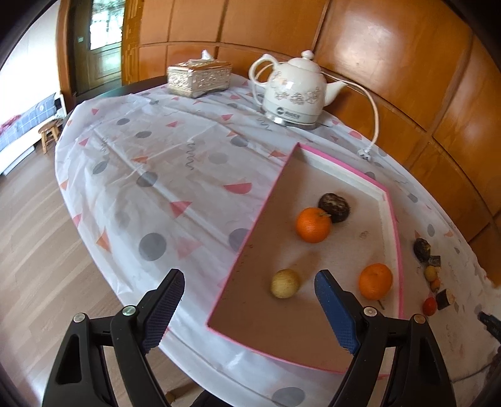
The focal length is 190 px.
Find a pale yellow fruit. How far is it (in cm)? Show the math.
Location: (285, 283)
Endpoints: (270, 283), (301, 283)
Size in pixels = 301 - 270 = 31 px
Real size: about 2.7 cm
Depth = focal length * real size / size in pixels = 190 * 2.7 / 31 = 16.5 cm
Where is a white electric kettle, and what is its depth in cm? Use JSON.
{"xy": [292, 93], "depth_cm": 35.5}
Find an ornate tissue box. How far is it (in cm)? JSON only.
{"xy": [199, 76], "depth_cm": 41.1}
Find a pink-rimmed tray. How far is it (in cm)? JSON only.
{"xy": [393, 218], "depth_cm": 23.9}
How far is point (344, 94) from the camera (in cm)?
41.1
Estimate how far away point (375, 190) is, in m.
0.29
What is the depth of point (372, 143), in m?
0.35
